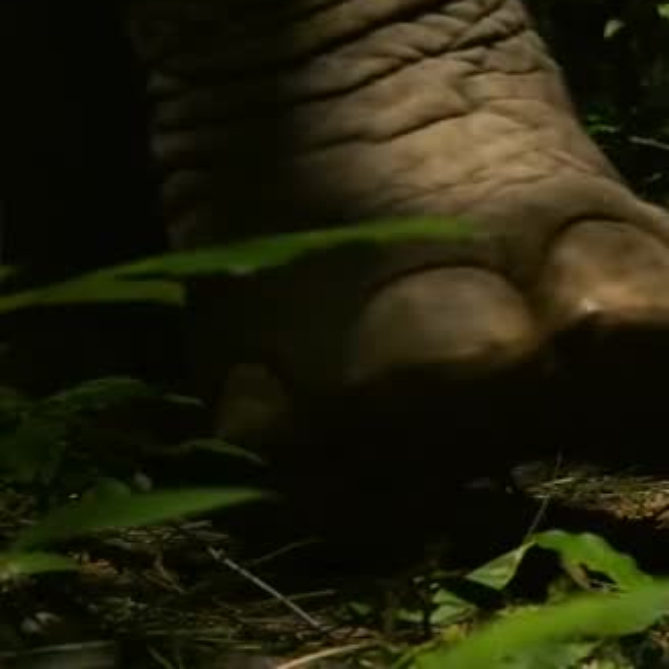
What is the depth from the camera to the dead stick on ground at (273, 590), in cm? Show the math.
Opposite edges: (207, 547), (328, 632)
Physical span parallel to the image plane ≈ 8.0 cm
Span in the image = √((328 - 207)² + (632 - 547)²) = 148 px
Focal length ≈ 4130 px
Depth = focal length × physical span / span in the image = 4130 × 8.0 / 148 = 223.2 cm
